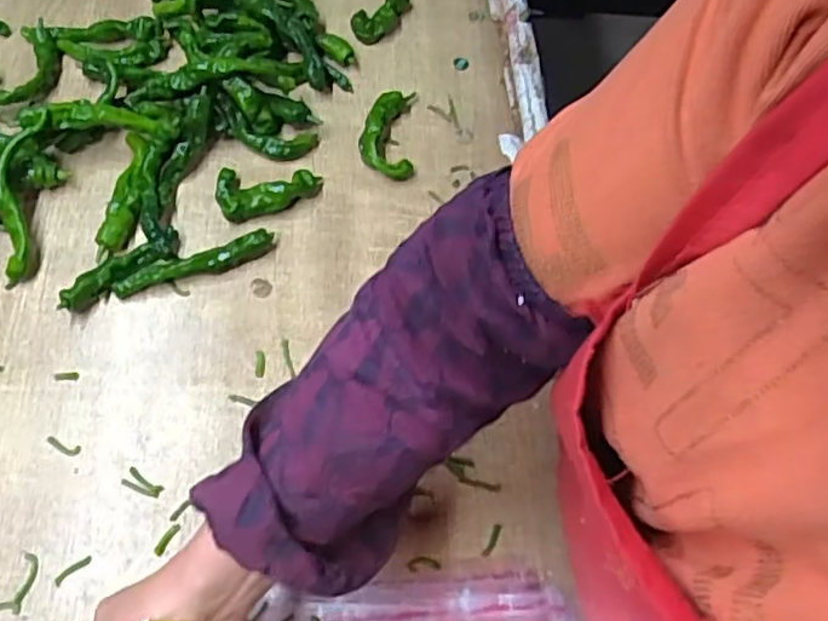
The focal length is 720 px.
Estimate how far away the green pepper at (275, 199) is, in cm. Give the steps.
Endpoints: (215, 187), (322, 190)
Actual size: about 9.6 cm
Size in pixels = sqrt((322 - 215)^2 + (190 - 187)^2) = 107 px
Depth = focal length * actual size / size in pixels = 720 * 9.6 / 107 = 64.6 cm
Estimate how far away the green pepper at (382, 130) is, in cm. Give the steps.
Endpoints: (394, 90), (393, 180)
Actual size: about 8.6 cm
Size in pixels = sqrt((394 - 393)^2 + (180 - 90)^2) = 90 px
Depth = focal length * actual size / size in pixels = 720 * 8.6 / 90 = 68.8 cm
